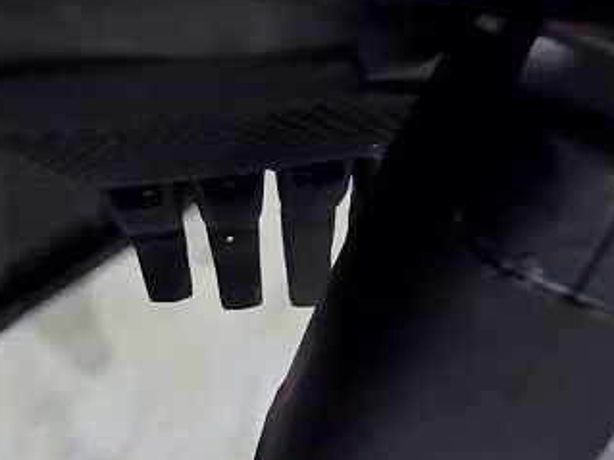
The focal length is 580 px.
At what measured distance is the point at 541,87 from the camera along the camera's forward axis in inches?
1.94

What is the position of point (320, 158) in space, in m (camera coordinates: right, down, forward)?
(0.002, -0.010, 0.087)

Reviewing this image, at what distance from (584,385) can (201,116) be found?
5.0cm

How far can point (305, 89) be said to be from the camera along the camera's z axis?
0.065 metres

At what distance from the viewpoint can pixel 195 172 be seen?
0.087 meters

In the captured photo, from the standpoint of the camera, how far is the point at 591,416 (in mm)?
57

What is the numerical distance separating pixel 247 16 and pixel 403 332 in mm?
31

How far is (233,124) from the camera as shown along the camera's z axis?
0.239 feet

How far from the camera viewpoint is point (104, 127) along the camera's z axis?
7.1 cm

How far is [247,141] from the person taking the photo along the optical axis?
78 millimetres

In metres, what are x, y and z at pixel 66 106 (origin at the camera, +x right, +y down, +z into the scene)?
(-0.026, -0.013, 0.065)

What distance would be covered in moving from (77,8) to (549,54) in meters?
0.039

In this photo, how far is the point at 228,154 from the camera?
0.081m

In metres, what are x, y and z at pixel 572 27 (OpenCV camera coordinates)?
(0.020, -0.015, 0.048)

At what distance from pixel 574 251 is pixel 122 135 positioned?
0.176ft

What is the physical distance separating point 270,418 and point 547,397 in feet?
0.115

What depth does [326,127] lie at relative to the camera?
2.97 inches
